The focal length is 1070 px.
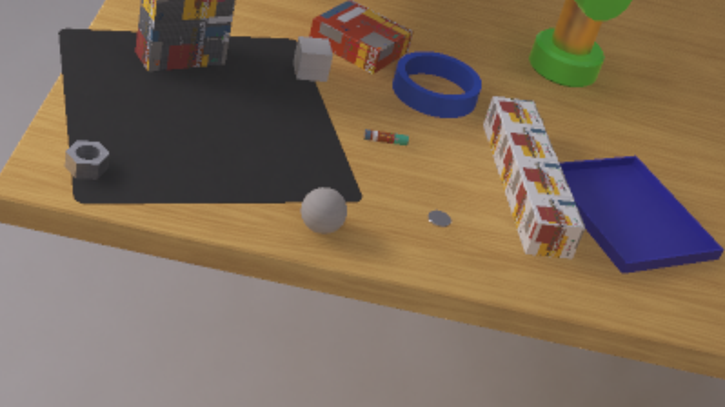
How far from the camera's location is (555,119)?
116.6 centimetres

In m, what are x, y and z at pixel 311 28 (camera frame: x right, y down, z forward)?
(-0.056, -0.194, 1.175)

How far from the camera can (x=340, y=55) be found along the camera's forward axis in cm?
116.9

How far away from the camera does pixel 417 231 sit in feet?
3.16

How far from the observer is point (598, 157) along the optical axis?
1.12m

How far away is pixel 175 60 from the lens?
3.521 ft

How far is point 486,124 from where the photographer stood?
1114mm

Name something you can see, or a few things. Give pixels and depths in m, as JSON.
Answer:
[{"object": "block", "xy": [313, 59], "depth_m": 1.103}, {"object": "ball", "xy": [324, 211], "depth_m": 0.904}, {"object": "box", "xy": [533, 178], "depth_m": 0.998}]

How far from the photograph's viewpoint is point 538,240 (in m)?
0.96

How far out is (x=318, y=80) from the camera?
3.680 ft

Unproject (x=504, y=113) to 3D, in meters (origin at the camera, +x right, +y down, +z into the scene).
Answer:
(0.143, -0.091, 1.078)
